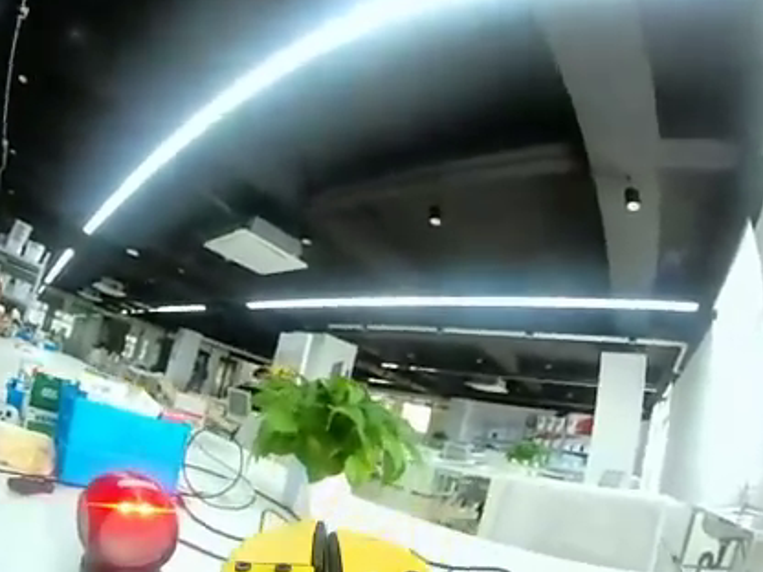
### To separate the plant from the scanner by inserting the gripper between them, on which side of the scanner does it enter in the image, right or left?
right

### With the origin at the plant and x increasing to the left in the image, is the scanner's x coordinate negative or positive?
positive

